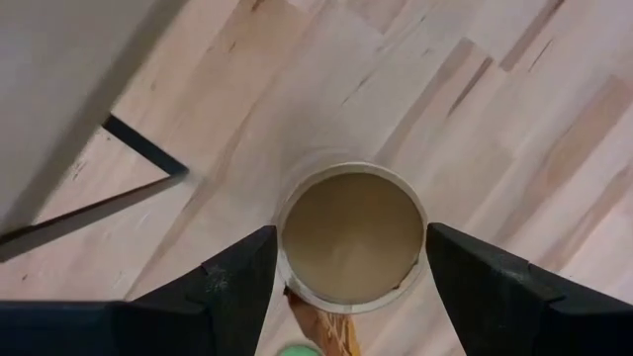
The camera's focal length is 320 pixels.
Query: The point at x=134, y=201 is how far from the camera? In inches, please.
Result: Maybe 8.5 inches.
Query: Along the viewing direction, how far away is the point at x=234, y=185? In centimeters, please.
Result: The point at x=234, y=185 sits about 22.0 centimeters away.
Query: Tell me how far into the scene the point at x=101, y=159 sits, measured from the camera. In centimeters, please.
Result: Its depth is about 21.0 centimeters.
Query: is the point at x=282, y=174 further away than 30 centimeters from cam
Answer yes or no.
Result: no
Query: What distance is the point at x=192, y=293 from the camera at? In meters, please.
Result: Maybe 0.061 meters.
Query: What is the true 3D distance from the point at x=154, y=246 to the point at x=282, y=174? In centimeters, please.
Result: Roughly 10.3 centimeters.
